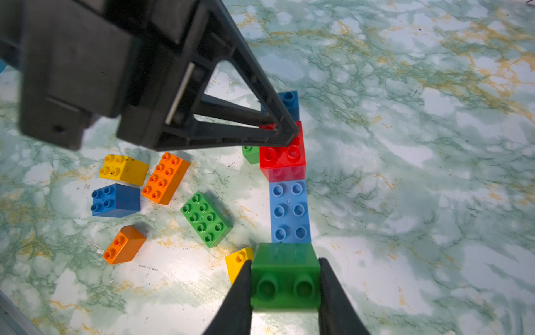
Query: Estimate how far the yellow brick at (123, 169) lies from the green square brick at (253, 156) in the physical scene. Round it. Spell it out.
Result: seventeen centimetres
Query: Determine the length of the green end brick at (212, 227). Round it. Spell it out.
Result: six centimetres
